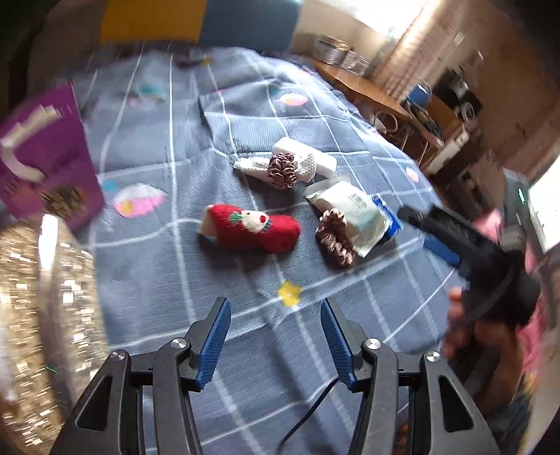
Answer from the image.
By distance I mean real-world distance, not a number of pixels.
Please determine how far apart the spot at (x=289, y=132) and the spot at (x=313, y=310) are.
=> 30.5 centimeters
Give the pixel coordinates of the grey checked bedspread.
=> (x=175, y=168)
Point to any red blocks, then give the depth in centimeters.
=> not in frame
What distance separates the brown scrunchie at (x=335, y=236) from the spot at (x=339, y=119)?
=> 33.0 centimeters
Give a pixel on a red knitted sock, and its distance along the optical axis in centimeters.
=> (x=254, y=226), 20.7 centimeters
